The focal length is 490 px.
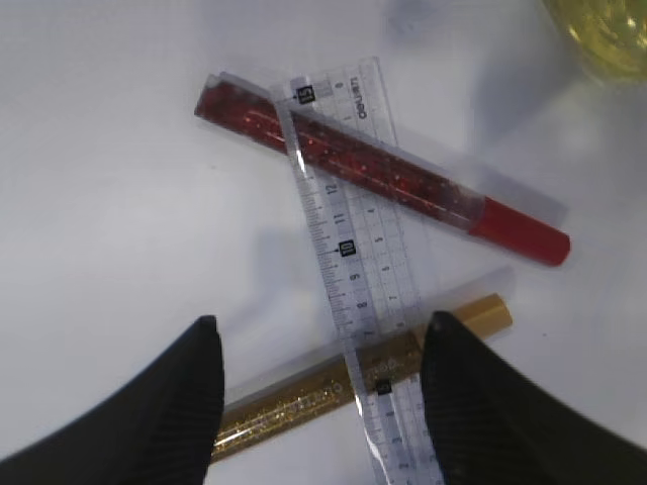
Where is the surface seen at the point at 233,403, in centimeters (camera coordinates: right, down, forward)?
(-3.4, 6.6, 18.4)

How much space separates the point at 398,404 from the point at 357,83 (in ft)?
0.385

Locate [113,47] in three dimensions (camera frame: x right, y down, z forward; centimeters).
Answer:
(-7.0, -5.8, 16.5)

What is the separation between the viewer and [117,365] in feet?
0.594

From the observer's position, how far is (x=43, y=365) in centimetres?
18.1

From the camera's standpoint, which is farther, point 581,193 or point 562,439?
point 581,193

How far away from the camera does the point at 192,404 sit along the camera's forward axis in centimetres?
9.4

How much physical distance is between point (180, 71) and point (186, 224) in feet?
0.170

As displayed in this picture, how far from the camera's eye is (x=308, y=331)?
0.181 metres

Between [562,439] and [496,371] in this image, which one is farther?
[496,371]

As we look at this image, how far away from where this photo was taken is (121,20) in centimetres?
16.4

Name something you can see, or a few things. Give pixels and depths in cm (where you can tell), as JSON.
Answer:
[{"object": "red glitter glue tube", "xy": [379, 172], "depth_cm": 16.2}, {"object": "clear plastic ruler", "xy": [349, 274]}]

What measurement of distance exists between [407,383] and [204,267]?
85 millimetres

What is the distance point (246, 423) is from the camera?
0.174 meters

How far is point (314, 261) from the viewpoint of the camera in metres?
0.177

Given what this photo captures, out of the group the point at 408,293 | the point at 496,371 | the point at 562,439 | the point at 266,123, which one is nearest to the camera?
the point at 562,439

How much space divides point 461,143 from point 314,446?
0.123 metres

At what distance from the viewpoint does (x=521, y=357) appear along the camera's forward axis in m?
0.184
